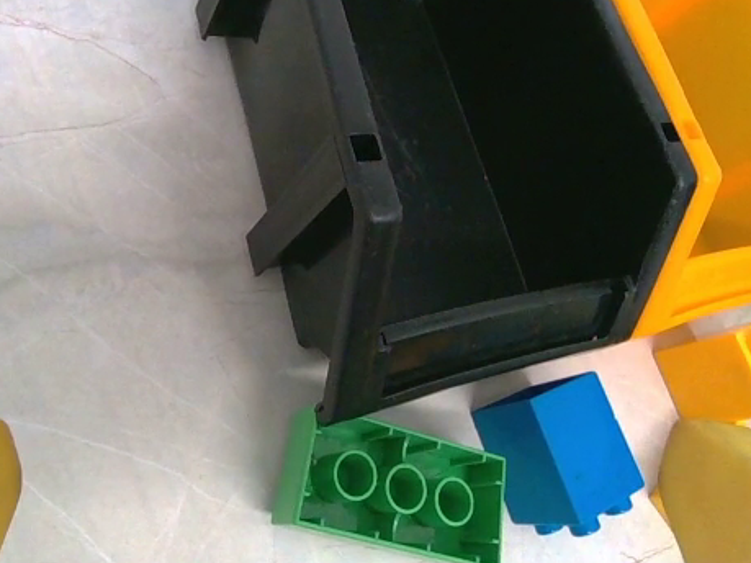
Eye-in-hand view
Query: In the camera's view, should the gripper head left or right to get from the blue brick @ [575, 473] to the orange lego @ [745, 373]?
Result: right
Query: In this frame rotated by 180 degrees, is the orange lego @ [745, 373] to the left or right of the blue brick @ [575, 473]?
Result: left
